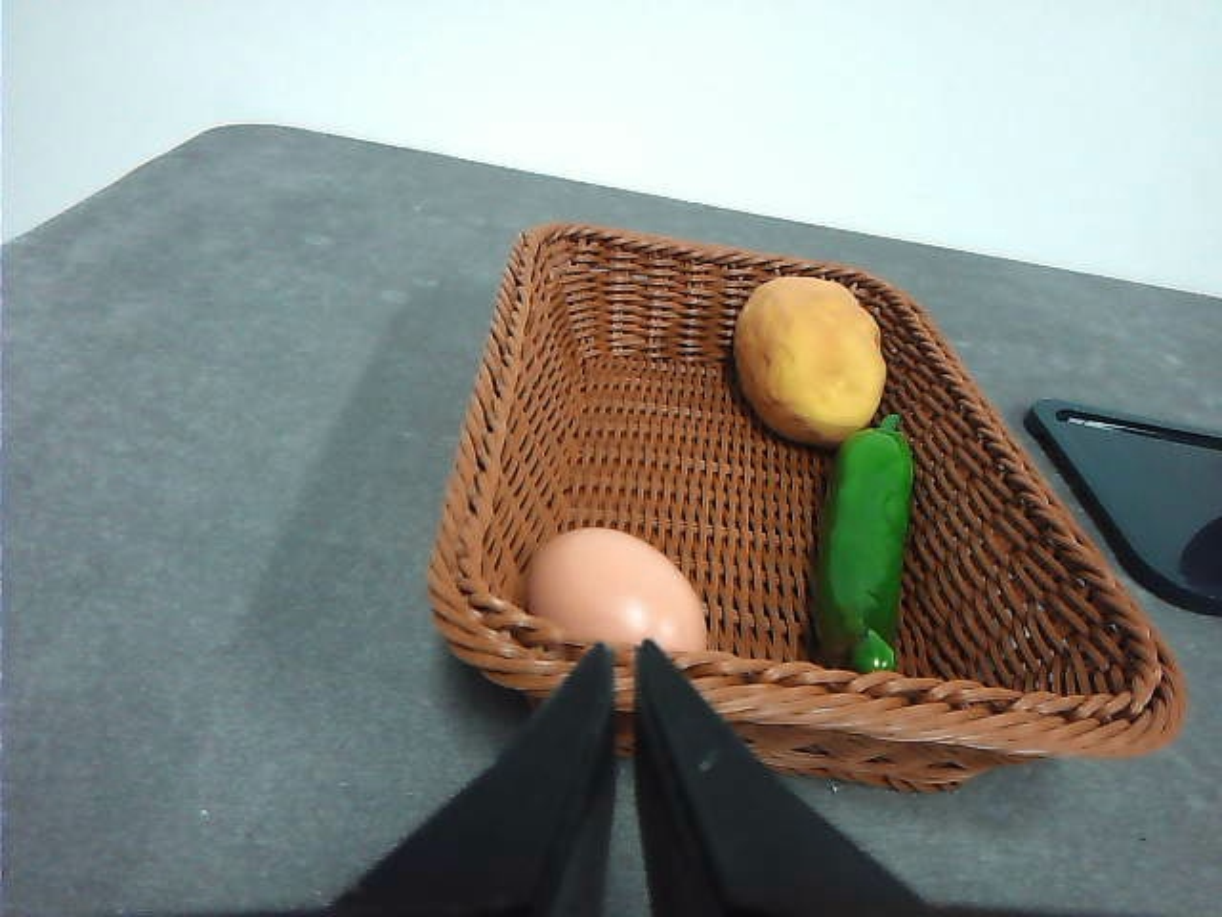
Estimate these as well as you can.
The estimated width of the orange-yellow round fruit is 66 mm.
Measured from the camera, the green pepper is 299 mm away.
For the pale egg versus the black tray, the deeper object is the black tray.
